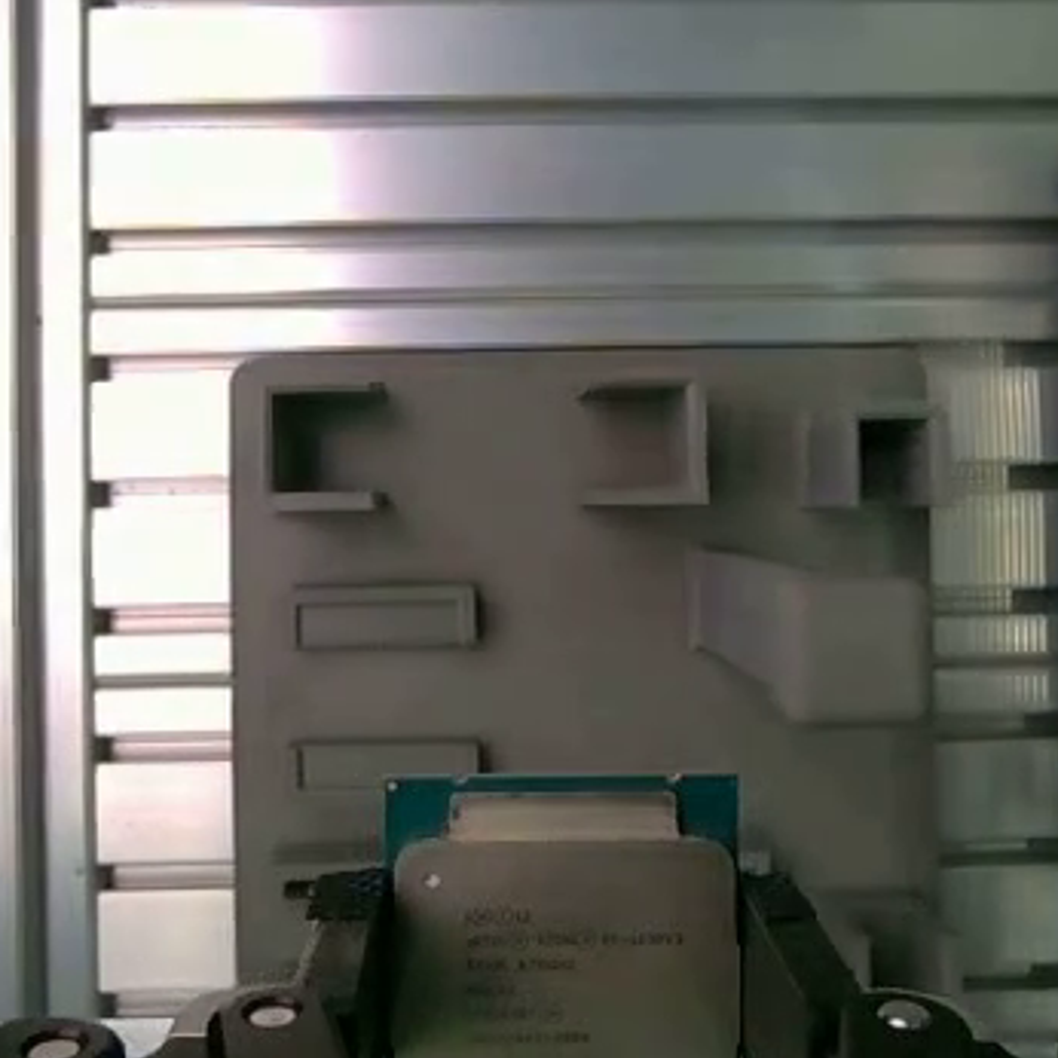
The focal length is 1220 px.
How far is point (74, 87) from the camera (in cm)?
38.5
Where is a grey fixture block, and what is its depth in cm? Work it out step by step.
Pixel: (836, 646)
Edge pixels: (795, 719), (816, 577)
Size in the image = √((816 - 795)² + (719 - 577)²) = 144 px
Real size ≈ 2.9 cm
Depth = focal length × real size / size in the image = 1220 × 2.9 / 144 = 24.6 cm
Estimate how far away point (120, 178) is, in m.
0.386
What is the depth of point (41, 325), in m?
0.386
